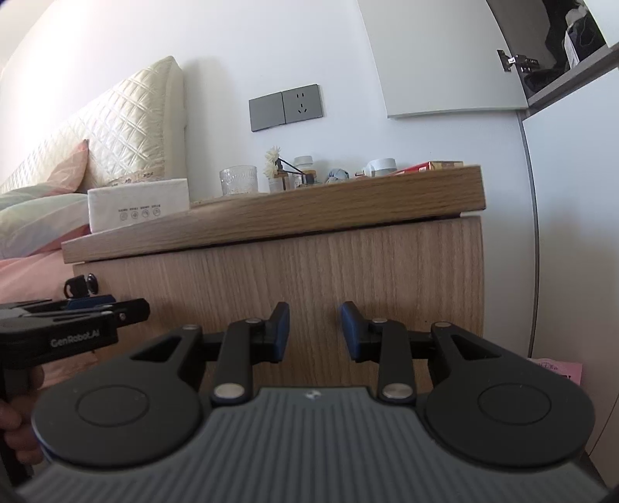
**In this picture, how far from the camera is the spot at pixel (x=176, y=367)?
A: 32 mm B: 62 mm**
B

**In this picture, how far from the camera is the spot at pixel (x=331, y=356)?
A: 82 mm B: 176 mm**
B

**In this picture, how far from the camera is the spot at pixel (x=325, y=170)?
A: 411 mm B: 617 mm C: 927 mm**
B

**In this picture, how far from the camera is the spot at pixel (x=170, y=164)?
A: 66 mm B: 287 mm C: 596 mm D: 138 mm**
C

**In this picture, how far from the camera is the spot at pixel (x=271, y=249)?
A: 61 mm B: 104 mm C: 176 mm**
C

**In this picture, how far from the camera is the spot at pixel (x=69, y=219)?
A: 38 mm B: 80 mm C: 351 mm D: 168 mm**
C

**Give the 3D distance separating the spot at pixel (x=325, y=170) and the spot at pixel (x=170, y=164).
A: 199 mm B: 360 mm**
B

